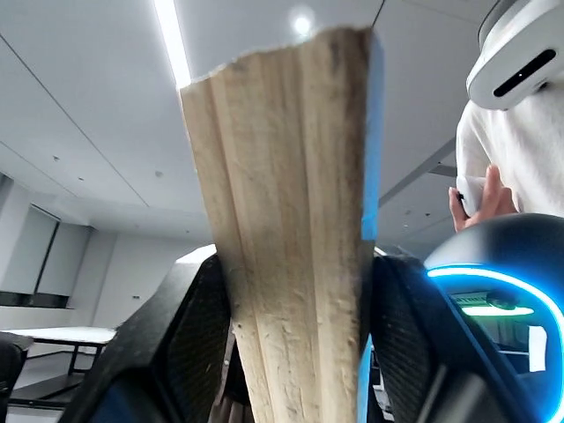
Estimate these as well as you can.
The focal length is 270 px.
whether point (252, 361) is farther from the viewer than point (339, 121)
Return JSON.
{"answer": true}

i need the depth for point (330, 255)
Give it in mm. Return JSON.
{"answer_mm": 66}

What distance is point (531, 193) from the camera at in mm? Return JSON.
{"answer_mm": 356}

What's the distance to point (221, 225) from the camera position in mm? Return JSON.
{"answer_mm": 73}

Any idea how far point (531, 193) is from point (308, 312) in mm? Return JSON.
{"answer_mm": 429}

Estimate the camera's range to point (308, 312). Give it in mm. Return JSON.
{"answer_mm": 75}

Along the viewing direction, how far away is point (372, 204) in mm? Return JSON.
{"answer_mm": 65}

